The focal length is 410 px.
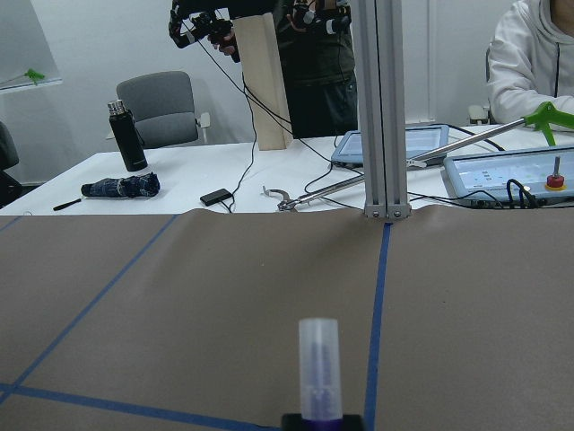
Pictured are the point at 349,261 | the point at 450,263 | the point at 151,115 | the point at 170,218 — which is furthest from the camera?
the point at 151,115

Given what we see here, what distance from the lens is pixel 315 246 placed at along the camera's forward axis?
0.624 m

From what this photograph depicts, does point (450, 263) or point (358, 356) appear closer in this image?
point (358, 356)

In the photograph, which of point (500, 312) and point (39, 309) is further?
point (39, 309)

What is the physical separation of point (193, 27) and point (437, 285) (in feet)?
3.595

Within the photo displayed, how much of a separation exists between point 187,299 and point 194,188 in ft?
2.166

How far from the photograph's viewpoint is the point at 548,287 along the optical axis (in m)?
0.472

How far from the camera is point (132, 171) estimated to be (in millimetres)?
1391

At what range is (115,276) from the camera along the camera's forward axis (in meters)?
0.645

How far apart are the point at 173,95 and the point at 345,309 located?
2.369 m

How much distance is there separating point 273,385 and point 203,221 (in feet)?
1.306

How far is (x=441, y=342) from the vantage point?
0.429 metres

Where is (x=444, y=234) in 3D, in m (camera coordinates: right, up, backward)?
(0.226, -0.030, -0.595)

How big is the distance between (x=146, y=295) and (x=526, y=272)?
1.632 ft

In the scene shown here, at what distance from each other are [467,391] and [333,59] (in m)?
1.314

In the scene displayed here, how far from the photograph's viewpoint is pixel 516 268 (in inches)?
20.09

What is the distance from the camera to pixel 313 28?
55.64 inches

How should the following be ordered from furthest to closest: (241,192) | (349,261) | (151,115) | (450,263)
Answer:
(151,115) → (241,192) → (349,261) → (450,263)

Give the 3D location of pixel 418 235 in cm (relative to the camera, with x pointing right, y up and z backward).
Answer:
(19.1, -3.2, -60.3)

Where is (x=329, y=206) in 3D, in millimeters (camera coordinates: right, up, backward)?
(97, 18, -948)

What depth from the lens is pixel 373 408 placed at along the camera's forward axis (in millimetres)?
378

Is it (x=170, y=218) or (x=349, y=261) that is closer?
(x=349, y=261)

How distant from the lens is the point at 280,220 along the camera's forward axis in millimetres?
711
